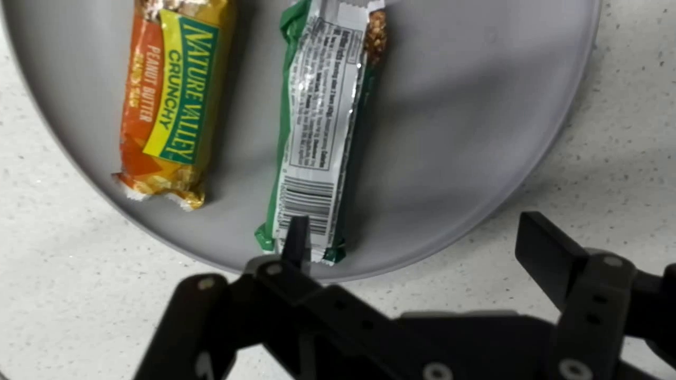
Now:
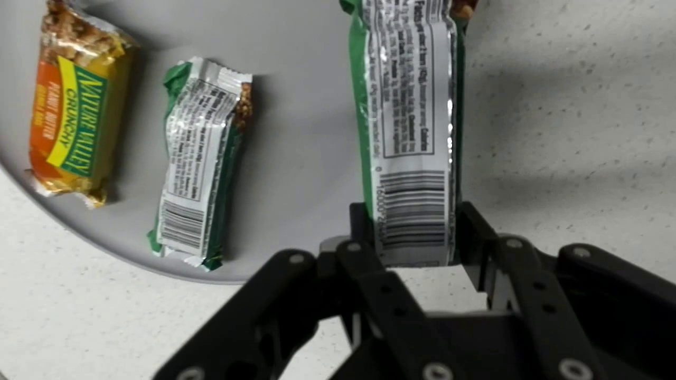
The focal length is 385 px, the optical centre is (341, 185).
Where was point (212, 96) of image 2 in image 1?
[337, 35]
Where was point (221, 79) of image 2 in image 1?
[342, 16]
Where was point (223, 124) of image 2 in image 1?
[357, 63]
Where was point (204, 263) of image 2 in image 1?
[325, 256]
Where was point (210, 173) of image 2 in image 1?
[343, 131]
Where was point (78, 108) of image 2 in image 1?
[183, 74]
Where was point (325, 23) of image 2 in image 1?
out of view
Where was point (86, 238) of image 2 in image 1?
[184, 250]
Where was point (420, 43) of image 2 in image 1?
out of view
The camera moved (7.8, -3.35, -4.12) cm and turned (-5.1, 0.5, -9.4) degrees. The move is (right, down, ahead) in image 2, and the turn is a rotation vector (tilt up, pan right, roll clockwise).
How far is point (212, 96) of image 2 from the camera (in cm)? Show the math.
In image 1: (337, 35)
Lens distortion: small
Without the rotation = (337, 35) rotated by (5.1, -0.5, 9.4) degrees = (362, -5)
Disparity in x = 362 - 212 = 150 px
Pixels from centre = 362 - 341 = 21 px
Depth = (focal length * move right - pixels from centre * move ahead) / disparity = (385 * 7.8 - 21 * (-4.12)) / 150 = (3003 - (-86.52)) / 150 = 3089.52 / 150 = 20.6 cm
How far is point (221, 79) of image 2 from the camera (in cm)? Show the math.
In image 1: (342, 16)
Lens distortion: small
Without the rotation = (342, 16) rotated by (5.1, -0.5, 9.4) degrees = (370, -24)
Disparity in x = 370 - 221 = 149 px
Pixels from centre = 370 - 341 = 29 px
Depth = (focal length * move right - pixels from centre * move ahead) / disparity = (385 * 7.8 - 29 * (-4.12)) / 149 = (3003 - (-119.48)) / 149 = 3122.48 / 149 = 21.0 cm
